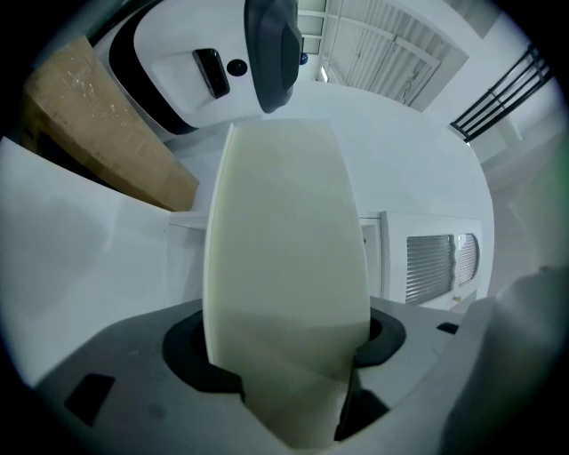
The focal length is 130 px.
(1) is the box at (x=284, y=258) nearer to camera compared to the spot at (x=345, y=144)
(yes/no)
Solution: yes
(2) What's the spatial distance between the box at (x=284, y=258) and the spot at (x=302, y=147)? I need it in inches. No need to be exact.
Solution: 3
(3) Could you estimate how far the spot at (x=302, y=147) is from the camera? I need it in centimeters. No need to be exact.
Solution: 10
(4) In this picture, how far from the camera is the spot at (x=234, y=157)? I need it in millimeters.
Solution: 95
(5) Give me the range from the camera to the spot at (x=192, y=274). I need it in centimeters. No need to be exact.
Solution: 33
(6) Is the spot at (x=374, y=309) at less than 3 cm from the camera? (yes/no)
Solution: no
